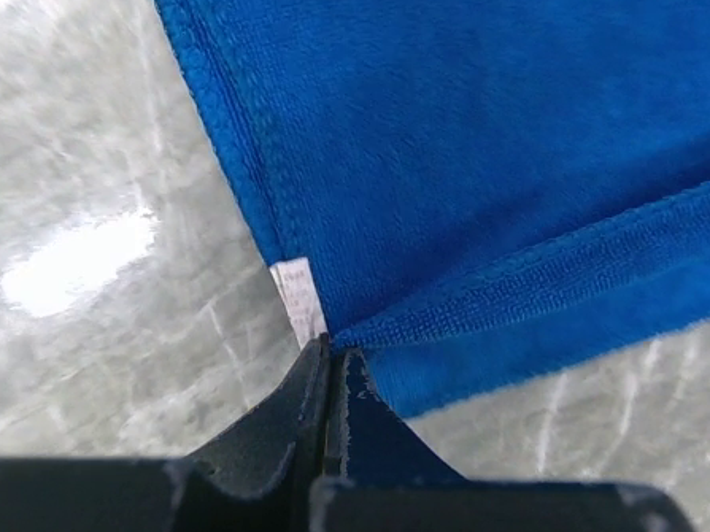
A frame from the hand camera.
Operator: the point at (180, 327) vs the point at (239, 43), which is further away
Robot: The point at (180, 327) is the more distant one.
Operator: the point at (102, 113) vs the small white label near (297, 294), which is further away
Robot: The small white label near (297, 294) is the more distant one.
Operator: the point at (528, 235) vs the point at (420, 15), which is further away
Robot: The point at (528, 235) is the more distant one.
